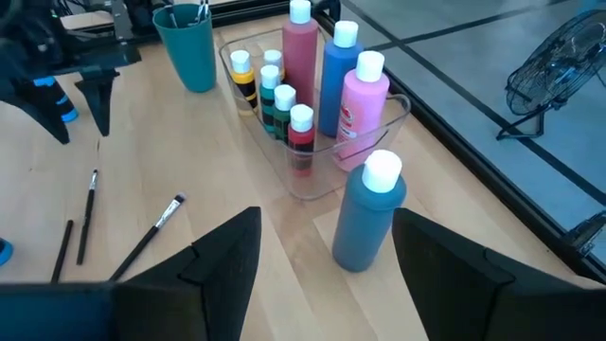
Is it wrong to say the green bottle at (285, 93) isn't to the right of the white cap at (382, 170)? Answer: No
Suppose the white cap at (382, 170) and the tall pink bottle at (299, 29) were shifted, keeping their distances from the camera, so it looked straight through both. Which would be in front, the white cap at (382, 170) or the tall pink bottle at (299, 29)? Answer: The white cap
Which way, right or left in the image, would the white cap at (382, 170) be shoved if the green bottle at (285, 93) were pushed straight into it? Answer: Right
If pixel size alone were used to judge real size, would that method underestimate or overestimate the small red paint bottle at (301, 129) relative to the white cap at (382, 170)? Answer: Underestimate
